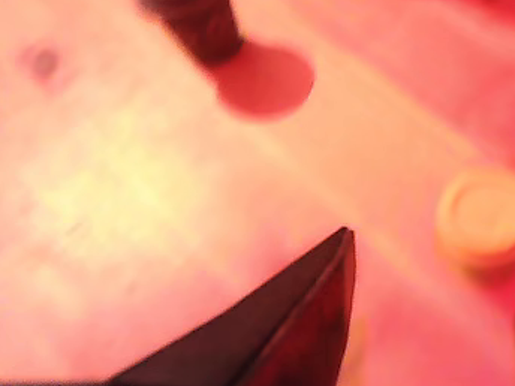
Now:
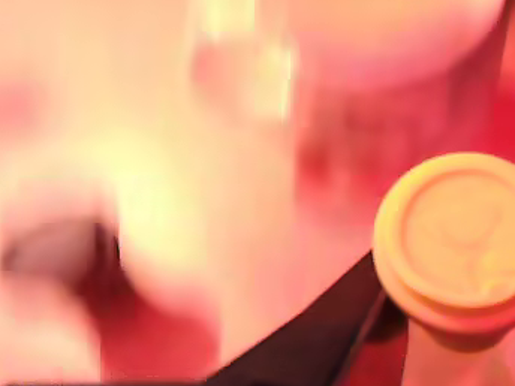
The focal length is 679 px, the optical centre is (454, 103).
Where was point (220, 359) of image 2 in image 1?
[318, 81]
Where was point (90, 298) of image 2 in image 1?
[205, 45]
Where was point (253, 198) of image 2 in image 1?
out of view
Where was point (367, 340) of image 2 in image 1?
on the gripper
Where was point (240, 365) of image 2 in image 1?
on the gripper
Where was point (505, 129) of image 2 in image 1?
out of view
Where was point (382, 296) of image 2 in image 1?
on the gripper
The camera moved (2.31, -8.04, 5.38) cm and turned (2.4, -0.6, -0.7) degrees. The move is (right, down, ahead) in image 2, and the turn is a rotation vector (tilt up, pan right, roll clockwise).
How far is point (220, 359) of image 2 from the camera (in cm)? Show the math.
Same point in image 1: (318, 81)
Lens distortion: small
Without the rotation = (318, 81) rotated by (-2.4, 0.6, 0.7) degrees = (326, 108)
Shift in y = 108 - 359 = -251 px
Pixels from centre = 108 - 103 = 5 px
Depth = (focal length · move down - pixels from centre · move ahead) / shift = (679 · (-8.04) - 5 · 5.38) / (-251) = (-5459.16 - 26.9) / (-251) = -5486.06 / (-251) = 21.9 cm
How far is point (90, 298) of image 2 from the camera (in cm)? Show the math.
Same point in image 1: (205, 45)
Lens distortion: small
Without the rotation = (205, 45) rotated by (-2.4, 0.6, 0.7) degrees = (214, 71)
Shift in y = 71 - 298 = -227 px
Pixels from centre = 71 - 103 = -32 px
Depth = (focal length · move down - pixels from centre · move ahead) / shift = (679 · (-8.04) - (-32) · 5.38) / (-227) = (-5459.16 - (-172.16)) / (-227) = -5287 / (-227) = 23.3 cm
